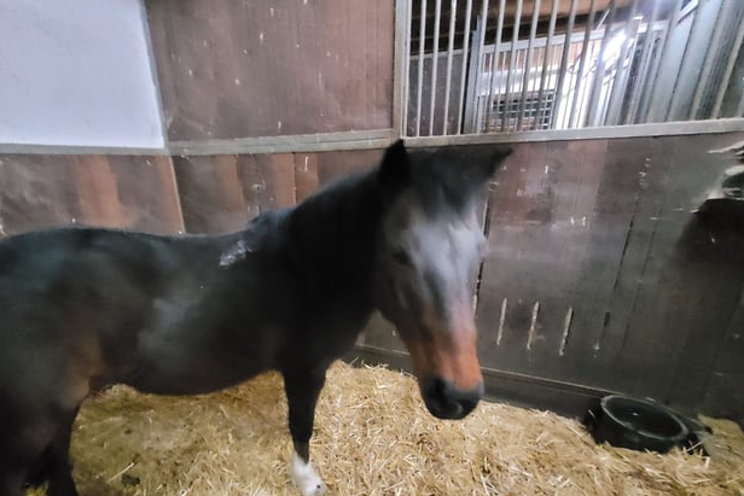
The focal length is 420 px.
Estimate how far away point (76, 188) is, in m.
1.857
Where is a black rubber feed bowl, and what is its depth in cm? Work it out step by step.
Position in the image: (638, 425)
Endpoints: (593, 416), (690, 433)
Apparent size = √((690 − 593)² + (433 − 416)²) = 98 px
Physical size ≈ 39.6 cm
Depth = focal length × physical size / apparent size = 420 × 39.6 / 98 = 169.7 cm
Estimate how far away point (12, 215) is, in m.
1.662
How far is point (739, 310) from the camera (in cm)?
154.6
